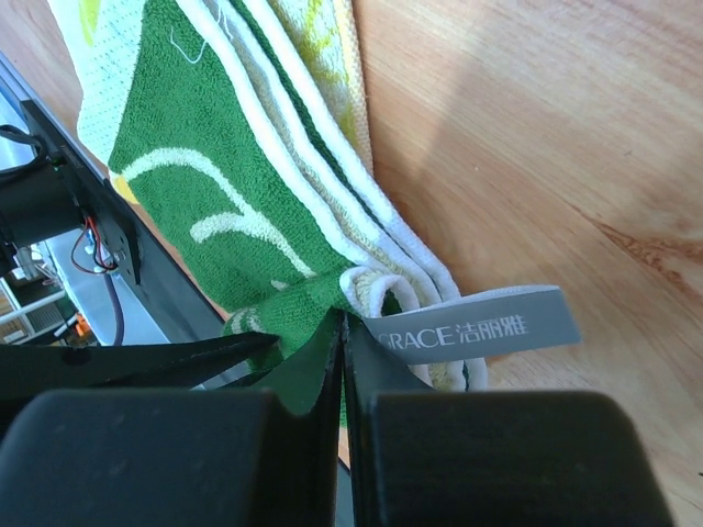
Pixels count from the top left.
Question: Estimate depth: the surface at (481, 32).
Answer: I'd estimate 3.4 in.

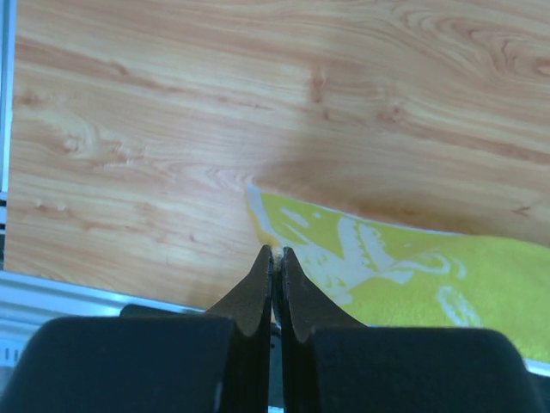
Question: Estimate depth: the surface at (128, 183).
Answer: I'd estimate 15.0 in.

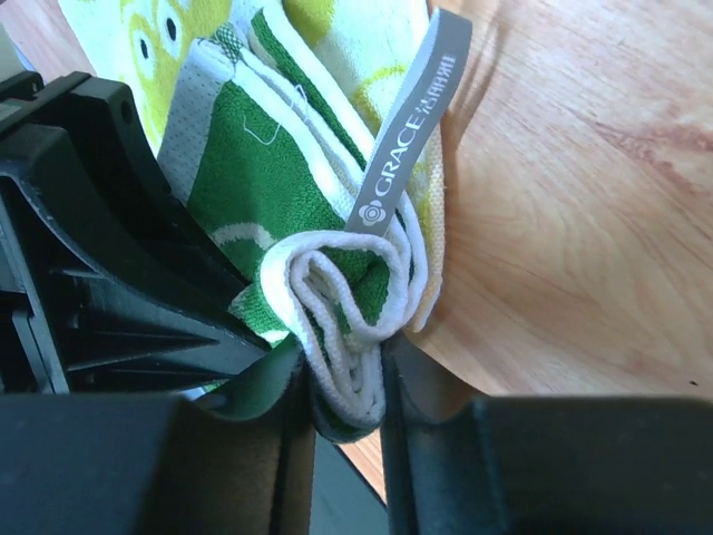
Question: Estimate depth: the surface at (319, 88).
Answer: I'd estimate 5.1 in.

